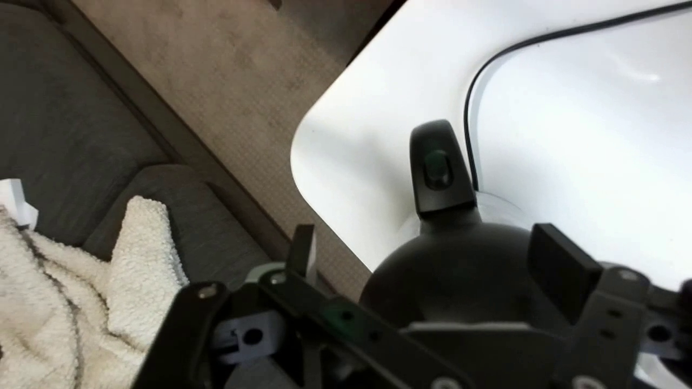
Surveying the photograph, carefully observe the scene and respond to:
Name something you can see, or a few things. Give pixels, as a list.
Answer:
- lid [459,265]

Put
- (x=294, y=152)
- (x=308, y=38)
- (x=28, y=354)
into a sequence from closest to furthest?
(x=294, y=152) → (x=28, y=354) → (x=308, y=38)

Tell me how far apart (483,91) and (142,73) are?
1.343 meters

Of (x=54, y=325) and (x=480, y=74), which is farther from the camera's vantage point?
(x=54, y=325)

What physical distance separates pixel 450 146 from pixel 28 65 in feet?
3.786

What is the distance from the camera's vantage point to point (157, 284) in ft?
2.755

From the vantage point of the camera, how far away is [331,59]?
3.993 feet

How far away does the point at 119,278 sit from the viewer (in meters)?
0.850

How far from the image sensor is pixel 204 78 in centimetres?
135.1

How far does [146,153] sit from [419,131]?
89.1 centimetres

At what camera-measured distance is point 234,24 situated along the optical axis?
1.295 metres

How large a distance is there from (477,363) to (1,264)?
1193 millimetres

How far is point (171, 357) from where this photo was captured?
0.085 m

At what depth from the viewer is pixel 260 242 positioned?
1122 millimetres

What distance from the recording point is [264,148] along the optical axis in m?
1.323

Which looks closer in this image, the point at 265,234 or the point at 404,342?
the point at 404,342

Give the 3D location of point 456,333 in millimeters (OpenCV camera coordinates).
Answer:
(26, 33, 96)

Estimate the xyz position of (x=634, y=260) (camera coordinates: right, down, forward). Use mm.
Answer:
(298, 66, 413)
